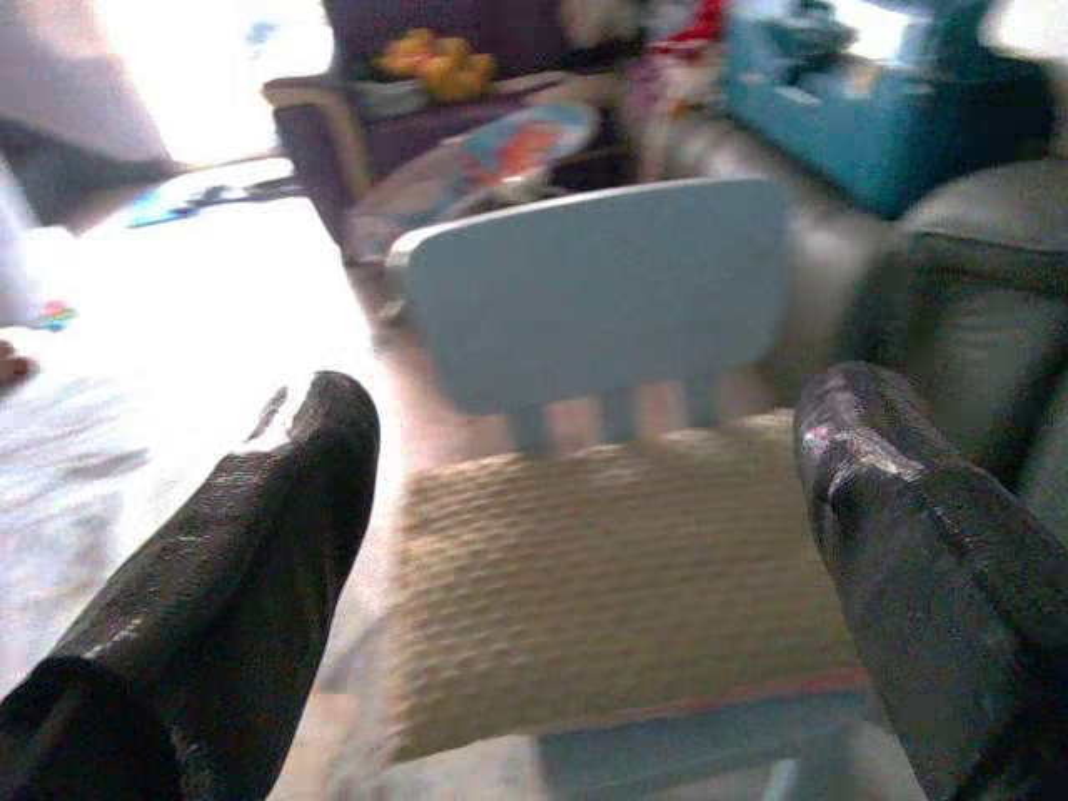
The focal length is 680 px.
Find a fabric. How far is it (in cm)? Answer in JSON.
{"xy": [613, 583], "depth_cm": 53.8}
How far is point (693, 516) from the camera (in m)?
0.577
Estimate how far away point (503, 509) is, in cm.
60.6
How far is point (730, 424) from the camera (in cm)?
67.8
